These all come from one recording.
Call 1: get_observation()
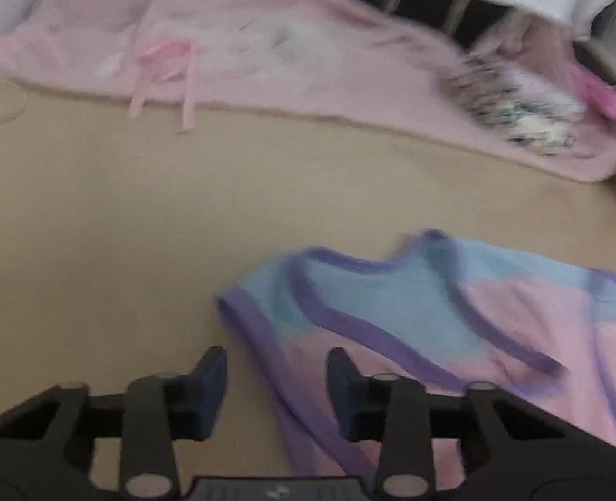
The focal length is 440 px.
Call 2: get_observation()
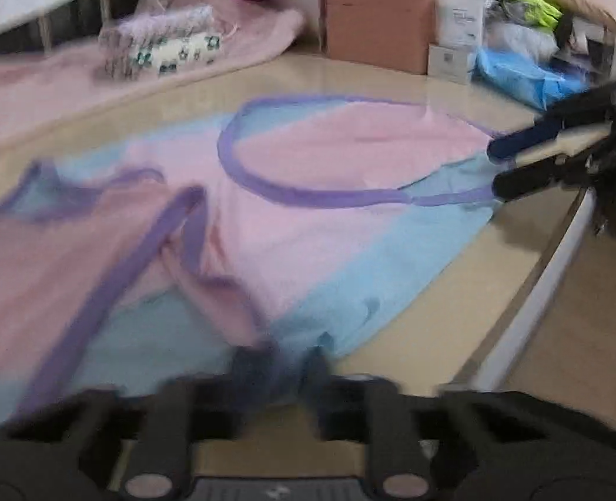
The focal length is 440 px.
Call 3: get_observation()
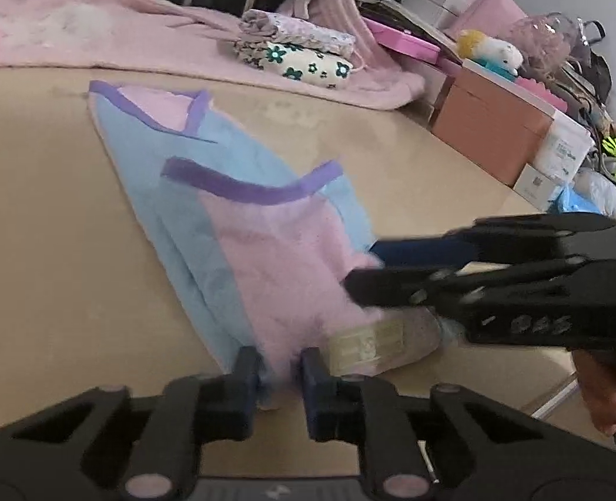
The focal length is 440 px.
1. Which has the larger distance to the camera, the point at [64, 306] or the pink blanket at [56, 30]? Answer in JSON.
{"estimate": "pink blanket at [56, 30]"}
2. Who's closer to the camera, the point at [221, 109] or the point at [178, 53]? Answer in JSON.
{"estimate": "point at [221, 109]"}
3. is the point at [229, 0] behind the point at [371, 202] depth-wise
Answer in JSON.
{"estimate": true}
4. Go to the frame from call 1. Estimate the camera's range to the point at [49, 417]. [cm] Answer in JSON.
{"estimate_cm": 7.7}
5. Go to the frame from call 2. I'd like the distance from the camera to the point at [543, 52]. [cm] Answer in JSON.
{"estimate_cm": 63.1}
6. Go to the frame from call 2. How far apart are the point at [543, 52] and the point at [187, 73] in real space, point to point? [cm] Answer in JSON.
{"estimate_cm": 59.4}
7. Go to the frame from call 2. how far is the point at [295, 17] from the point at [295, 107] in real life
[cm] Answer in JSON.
{"estimate_cm": 38.7}
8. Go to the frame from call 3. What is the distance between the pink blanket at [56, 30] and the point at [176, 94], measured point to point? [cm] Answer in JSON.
{"estimate_cm": 21.4}
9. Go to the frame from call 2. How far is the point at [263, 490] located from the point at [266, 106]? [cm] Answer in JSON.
{"estimate_cm": 42.9}
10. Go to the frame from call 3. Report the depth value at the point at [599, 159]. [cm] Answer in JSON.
{"estimate_cm": 70.1}
